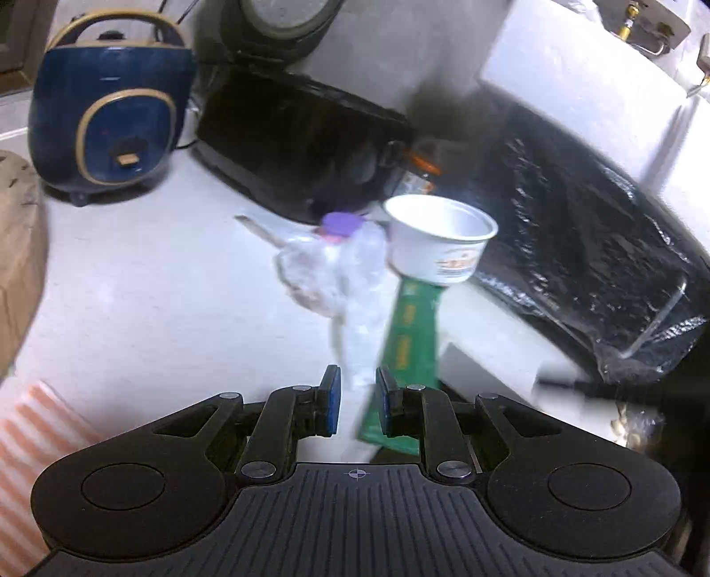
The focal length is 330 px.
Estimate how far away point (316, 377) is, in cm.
25.5
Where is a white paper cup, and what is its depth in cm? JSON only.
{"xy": [439, 237], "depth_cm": 35.4}
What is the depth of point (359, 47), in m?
0.555
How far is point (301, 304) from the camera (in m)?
0.314
